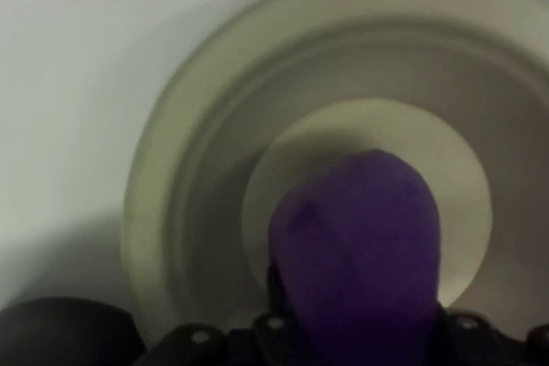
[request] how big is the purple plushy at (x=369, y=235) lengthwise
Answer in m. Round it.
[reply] Approx. 0.06 m
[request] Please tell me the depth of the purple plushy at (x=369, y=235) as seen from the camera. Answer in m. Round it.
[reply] Approx. 0.13 m
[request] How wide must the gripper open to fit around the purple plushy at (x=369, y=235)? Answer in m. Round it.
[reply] Approx. 0.04 m
